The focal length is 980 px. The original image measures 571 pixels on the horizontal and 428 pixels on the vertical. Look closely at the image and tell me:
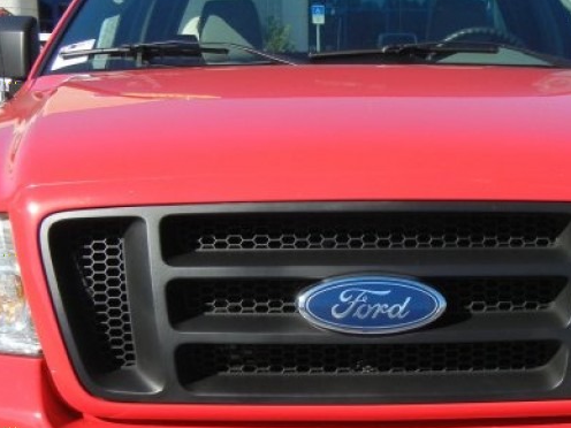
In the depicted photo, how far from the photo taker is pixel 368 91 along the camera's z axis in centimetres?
233

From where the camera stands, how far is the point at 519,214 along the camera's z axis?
1.81 meters

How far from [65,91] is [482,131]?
3.89 feet

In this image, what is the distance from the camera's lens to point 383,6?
3.36 m

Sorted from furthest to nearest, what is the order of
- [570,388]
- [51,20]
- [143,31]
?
1. [51,20]
2. [143,31]
3. [570,388]

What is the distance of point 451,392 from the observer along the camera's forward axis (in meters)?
1.81

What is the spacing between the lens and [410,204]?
177 cm

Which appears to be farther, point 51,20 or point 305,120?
point 51,20

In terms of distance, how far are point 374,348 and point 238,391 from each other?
27 centimetres

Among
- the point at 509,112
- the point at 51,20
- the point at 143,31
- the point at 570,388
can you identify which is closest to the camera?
the point at 570,388

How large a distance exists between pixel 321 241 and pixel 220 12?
1.80 m

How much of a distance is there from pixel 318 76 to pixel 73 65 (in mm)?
920

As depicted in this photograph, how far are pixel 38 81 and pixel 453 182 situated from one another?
1653mm

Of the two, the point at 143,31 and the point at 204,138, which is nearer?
the point at 204,138

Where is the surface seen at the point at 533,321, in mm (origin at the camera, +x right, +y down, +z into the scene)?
(475, 205, 1832)

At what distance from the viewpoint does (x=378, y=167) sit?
5.97ft

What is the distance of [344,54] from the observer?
2951 millimetres

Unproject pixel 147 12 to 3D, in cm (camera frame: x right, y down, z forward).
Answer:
(-47, -69, 350)

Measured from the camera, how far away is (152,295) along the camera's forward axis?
1.83 meters

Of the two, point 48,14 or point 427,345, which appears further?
point 48,14

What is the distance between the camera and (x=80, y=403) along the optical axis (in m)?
1.83

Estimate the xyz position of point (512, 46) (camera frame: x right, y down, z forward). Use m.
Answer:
(0.71, -0.52, 3.06)

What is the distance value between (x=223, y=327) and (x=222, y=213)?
0.22 m
